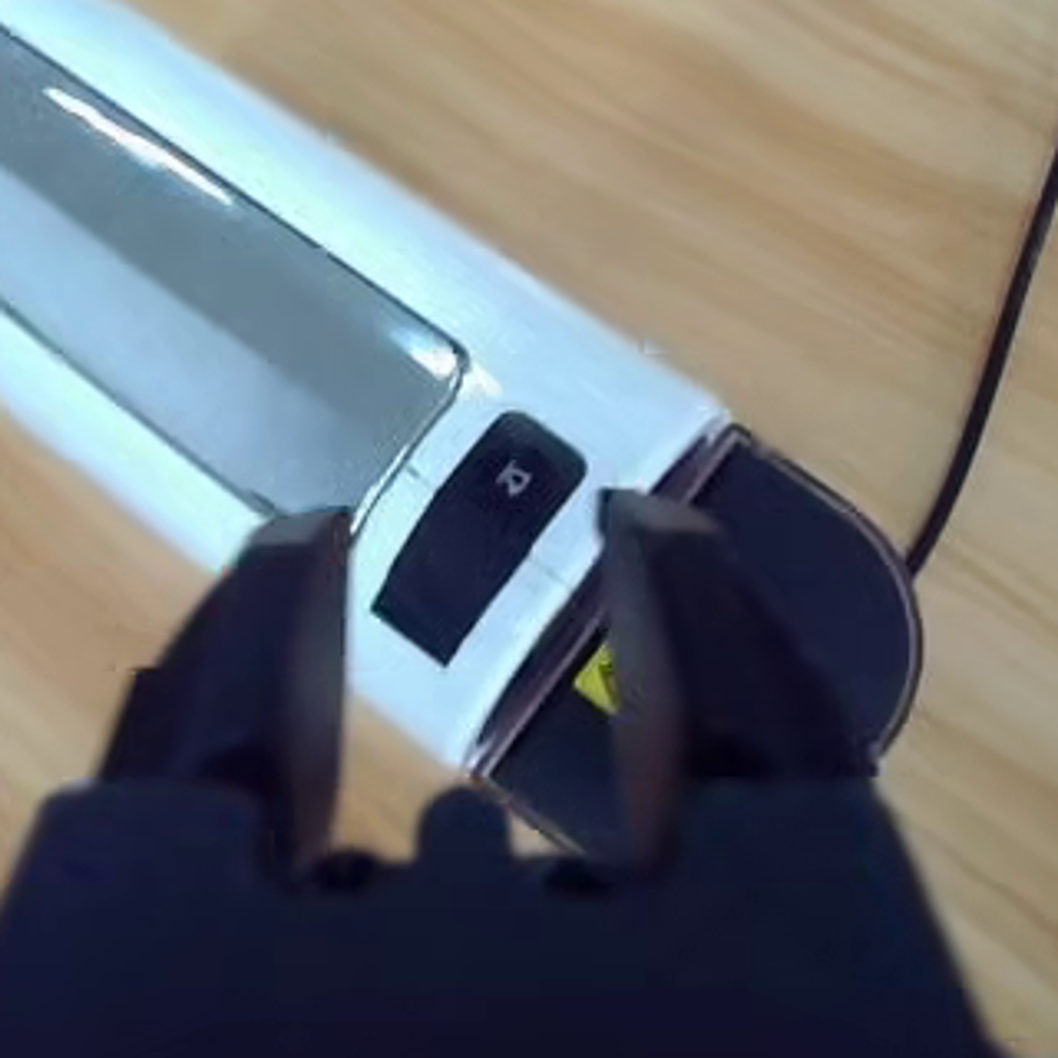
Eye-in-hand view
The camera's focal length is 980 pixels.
Q1. If the robot must push one through a tight opening, which is the riskier choice, the black button at pixel (517,477) or the white machine at pixel (193,295)?
A1. the white machine

Q2. Someone mistakenly called the smaller of these two the bigger one. Which did they call bigger, the white machine at pixel (193,295) or the black button at pixel (517,477)?
A2. the black button

Q3. If this photo were rotated a quarter turn anticlockwise, which part would the white machine at pixel (193,295) end up in, top or bottom?
A3. bottom

